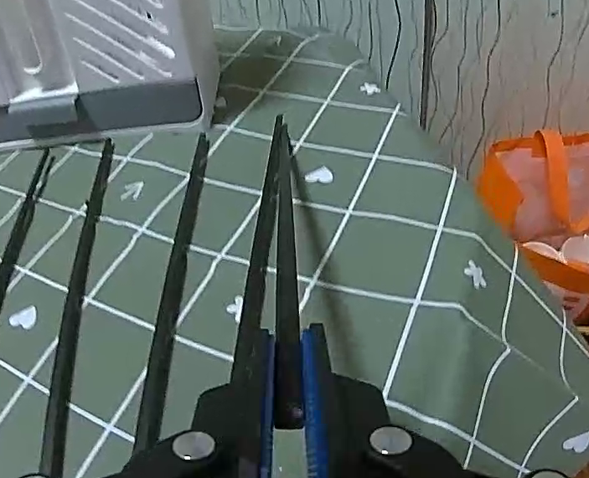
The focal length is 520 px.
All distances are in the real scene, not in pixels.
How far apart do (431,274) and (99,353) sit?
6.09 inches

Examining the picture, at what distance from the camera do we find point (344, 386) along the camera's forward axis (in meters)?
0.101

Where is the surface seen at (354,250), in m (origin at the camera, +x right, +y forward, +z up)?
(0.029, 0.248, -0.006)

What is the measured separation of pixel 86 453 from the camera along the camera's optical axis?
182 mm

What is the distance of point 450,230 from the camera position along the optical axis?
0.250 meters

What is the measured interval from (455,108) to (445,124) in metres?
0.033

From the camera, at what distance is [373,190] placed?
0.279m

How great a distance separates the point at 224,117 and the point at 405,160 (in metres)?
0.126

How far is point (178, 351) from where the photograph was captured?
8.47 inches

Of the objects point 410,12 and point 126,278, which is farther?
point 410,12

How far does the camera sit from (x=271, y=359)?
0.114 m

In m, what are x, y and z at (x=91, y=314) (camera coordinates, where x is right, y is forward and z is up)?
(-0.096, 0.230, -0.036)

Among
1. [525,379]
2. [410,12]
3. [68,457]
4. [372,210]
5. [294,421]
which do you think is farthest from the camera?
[410,12]

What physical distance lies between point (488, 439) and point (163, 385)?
0.138 m

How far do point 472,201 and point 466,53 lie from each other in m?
0.477

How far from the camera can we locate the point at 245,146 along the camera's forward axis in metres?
0.317

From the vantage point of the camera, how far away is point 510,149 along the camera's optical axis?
0.581 meters

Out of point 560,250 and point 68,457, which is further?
point 560,250

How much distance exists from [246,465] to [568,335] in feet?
0.774

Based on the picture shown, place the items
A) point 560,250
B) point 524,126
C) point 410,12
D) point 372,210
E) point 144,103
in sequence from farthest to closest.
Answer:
1. point 524,126
2. point 410,12
3. point 560,250
4. point 144,103
5. point 372,210

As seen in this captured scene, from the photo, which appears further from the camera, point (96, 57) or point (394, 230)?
point (96, 57)

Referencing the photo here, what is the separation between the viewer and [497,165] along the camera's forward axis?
573 millimetres

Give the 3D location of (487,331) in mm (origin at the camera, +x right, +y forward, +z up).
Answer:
(84, 211, -41)
